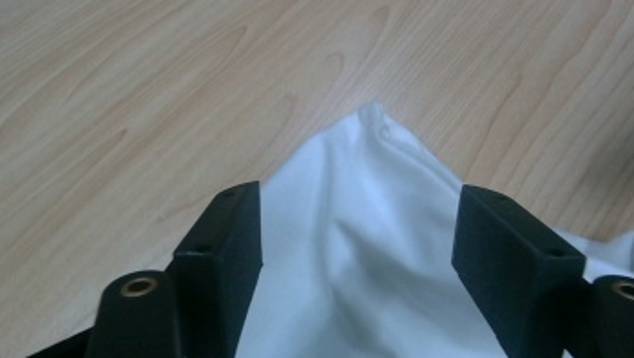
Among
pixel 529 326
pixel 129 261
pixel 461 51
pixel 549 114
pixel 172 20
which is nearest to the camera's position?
pixel 529 326

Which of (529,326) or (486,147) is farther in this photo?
(486,147)

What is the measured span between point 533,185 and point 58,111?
0.863 ft

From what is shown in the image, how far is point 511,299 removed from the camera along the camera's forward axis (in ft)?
0.25

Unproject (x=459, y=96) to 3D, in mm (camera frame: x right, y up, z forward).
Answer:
(79, 46, 217)

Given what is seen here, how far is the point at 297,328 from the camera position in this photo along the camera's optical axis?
16.1cm

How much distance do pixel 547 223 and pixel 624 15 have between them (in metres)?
0.16

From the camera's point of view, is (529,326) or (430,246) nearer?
(529,326)

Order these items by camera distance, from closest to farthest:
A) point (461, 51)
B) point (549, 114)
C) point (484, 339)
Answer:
point (484, 339), point (549, 114), point (461, 51)

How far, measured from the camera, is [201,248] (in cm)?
7.2

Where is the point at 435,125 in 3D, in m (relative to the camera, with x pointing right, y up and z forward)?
(0.063, 0.029, 0.209)

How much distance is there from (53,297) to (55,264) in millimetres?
16

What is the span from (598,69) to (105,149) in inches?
11.03

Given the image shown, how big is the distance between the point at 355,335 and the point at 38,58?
0.26 metres

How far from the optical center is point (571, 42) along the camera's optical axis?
0.23m

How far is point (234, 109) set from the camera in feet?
0.73

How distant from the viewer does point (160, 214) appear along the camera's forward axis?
194 mm

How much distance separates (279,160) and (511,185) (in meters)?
0.12

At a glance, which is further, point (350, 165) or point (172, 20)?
point (172, 20)

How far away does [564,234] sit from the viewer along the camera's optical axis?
0.580 ft

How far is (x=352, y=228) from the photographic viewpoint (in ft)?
0.58

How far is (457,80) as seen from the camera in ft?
0.73

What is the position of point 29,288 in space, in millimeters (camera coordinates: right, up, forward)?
(-133, -51, 180)
